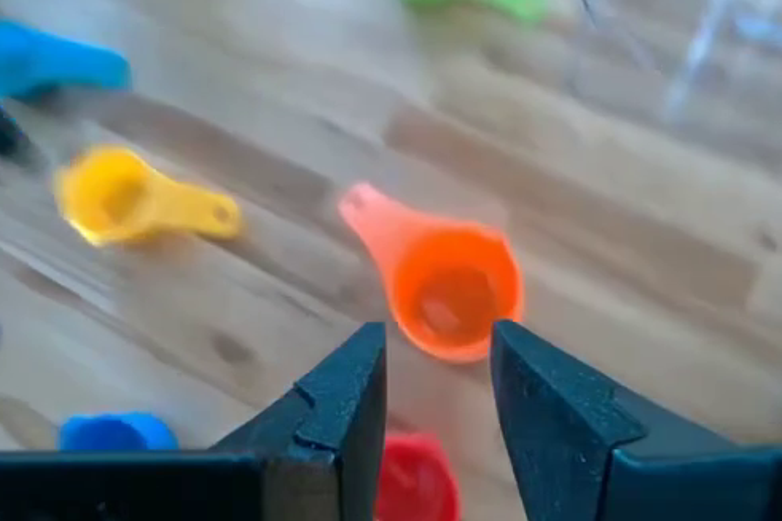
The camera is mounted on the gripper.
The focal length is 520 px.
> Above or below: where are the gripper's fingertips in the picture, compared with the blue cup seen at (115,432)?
above
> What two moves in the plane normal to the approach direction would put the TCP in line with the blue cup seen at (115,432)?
20.8 cm to the left, 19.0 cm down
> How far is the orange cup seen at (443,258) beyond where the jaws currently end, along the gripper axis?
~24.8 cm
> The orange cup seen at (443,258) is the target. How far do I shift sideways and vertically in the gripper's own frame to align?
2.3 cm to the right, 7.8 cm down
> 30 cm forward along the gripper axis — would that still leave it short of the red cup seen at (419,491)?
no
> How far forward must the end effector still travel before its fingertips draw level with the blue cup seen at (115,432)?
~19.8 cm
